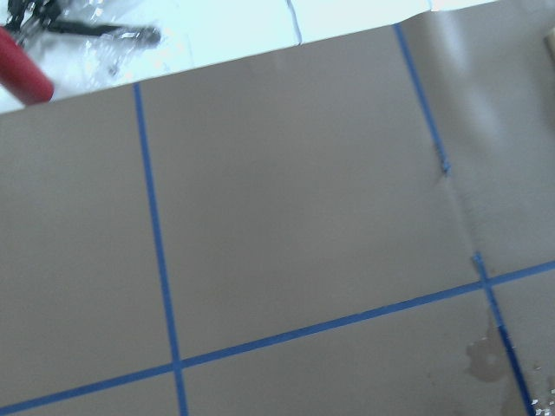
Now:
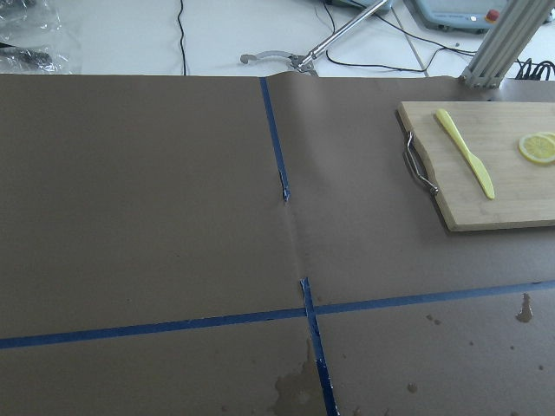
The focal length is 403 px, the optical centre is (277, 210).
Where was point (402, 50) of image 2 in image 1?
out of view
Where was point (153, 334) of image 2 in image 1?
[358, 320]
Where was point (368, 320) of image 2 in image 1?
[538, 285]
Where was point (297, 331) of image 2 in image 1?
[477, 303]
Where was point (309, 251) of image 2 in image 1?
[476, 225]
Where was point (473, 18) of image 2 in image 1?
out of view
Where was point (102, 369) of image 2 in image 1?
[328, 353]
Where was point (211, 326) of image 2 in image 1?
[403, 307]
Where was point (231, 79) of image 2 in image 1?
[362, 34]
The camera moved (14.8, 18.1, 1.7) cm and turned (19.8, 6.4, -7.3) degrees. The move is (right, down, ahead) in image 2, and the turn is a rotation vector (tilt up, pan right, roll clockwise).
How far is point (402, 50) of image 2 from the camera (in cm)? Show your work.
Match in image 1: out of view, so can't triangulate
Depth ≈ 93.6 cm
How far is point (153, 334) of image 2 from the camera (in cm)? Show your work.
Match in image 1: (358, 320)
Lens distortion: small
With the camera's turn undone = (358, 320) rotated by (-19.8, -6.4, 7.3) degrees = (295, 498)
Shift in y = 498 − 334 = 164 px
Pixels from centre = 498 − 210 = 288 px
Depth = (focal length × move down − pixels from centre × move ahead) ÷ shift = (403 × 18.1 − 288 × 1.7) ÷ 164 = (7294.3 − 489.6) ÷ 164 = 6804.7 ÷ 164 = 41.5 cm
